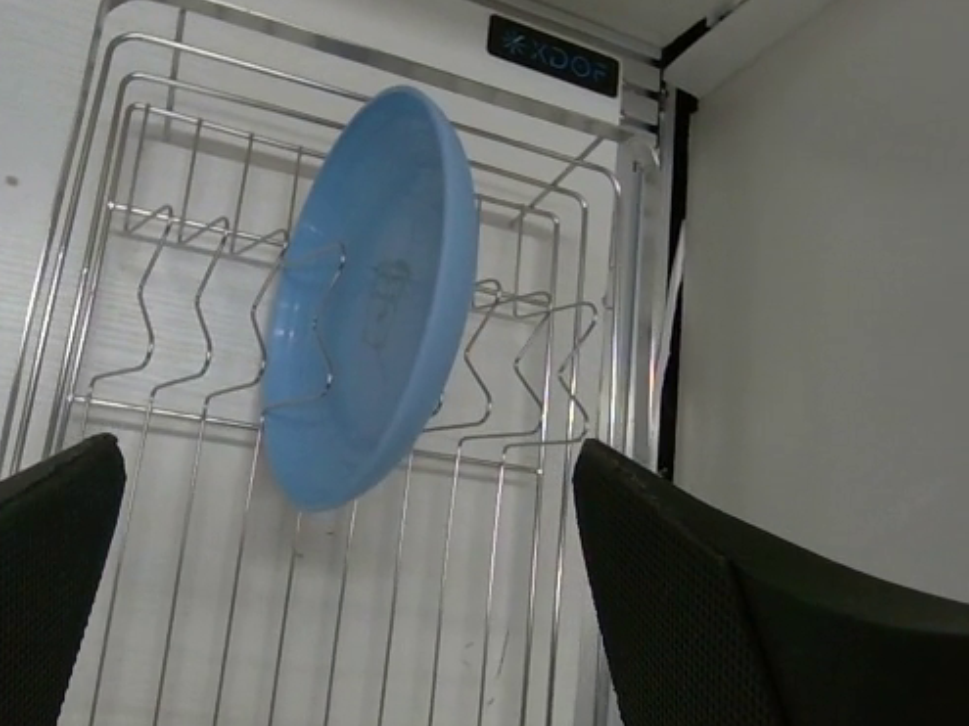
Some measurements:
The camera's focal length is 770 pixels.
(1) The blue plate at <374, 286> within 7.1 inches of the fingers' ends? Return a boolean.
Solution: False
